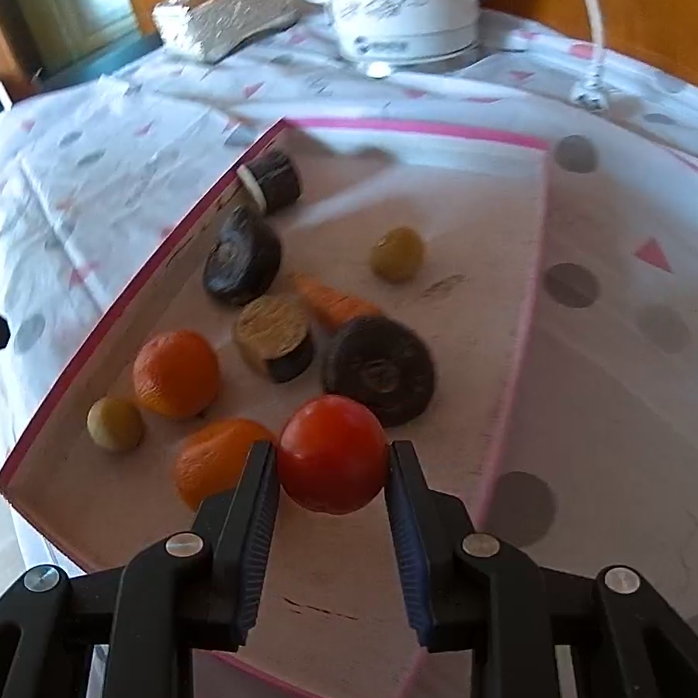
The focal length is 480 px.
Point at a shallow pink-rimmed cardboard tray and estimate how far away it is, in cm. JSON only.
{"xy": [334, 638], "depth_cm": 14.1}
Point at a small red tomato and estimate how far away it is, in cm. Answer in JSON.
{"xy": [334, 445], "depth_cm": 10.7}
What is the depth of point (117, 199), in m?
0.355
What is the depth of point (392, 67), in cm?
41.2
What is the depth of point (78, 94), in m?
0.604
